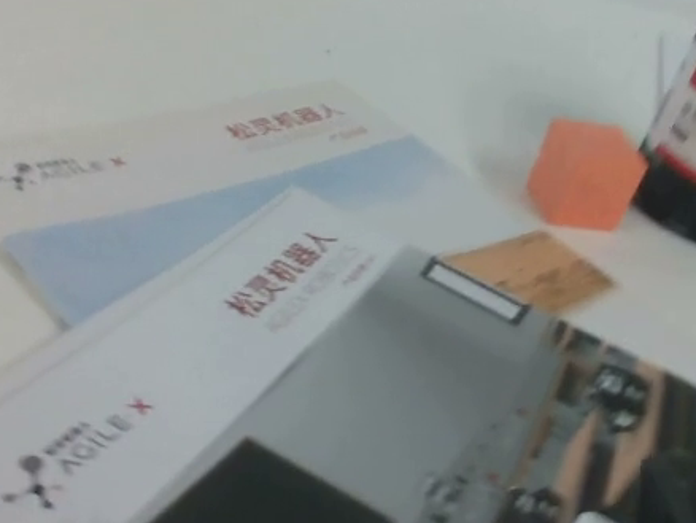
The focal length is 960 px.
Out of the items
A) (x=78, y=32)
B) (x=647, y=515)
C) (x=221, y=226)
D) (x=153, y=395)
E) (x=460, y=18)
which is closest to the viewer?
(x=647, y=515)

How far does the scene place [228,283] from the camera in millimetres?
367

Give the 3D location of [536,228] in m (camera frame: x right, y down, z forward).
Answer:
(0.089, -0.016, 0.459)

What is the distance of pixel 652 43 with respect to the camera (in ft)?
2.39

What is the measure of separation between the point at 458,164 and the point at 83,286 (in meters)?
0.22

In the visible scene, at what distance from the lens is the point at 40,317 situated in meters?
0.33

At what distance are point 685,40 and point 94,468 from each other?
62.3 centimetres

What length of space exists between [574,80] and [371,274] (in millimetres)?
301

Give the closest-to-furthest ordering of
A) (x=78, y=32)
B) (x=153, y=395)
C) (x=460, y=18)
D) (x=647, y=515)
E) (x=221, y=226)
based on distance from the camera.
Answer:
1. (x=647, y=515)
2. (x=153, y=395)
3. (x=221, y=226)
4. (x=78, y=32)
5. (x=460, y=18)

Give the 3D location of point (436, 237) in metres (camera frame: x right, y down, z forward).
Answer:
(0.039, -0.011, 0.431)

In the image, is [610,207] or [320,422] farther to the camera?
[610,207]

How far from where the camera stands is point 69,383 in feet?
1.00

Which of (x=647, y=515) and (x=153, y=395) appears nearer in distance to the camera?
(x=647, y=515)

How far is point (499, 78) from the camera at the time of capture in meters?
0.61

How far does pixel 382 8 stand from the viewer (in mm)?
672

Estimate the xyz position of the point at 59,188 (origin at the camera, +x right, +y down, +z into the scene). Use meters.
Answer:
(-0.118, -0.030, 0.400)

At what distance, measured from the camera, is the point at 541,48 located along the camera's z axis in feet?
2.20

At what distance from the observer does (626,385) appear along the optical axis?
1.202ft

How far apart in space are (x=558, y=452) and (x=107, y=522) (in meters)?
0.15

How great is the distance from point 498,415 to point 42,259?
0.17 m

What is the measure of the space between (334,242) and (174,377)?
114 mm

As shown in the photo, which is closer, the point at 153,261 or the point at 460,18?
the point at 153,261

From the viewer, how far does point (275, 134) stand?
0.48 metres
